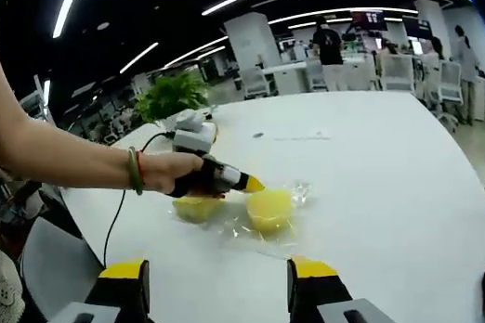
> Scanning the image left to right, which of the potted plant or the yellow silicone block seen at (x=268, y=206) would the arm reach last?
The yellow silicone block.
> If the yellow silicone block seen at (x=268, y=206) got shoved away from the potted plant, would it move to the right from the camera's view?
Yes.
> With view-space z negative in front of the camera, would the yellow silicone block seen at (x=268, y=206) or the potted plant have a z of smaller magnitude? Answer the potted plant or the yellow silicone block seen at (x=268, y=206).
The yellow silicone block.
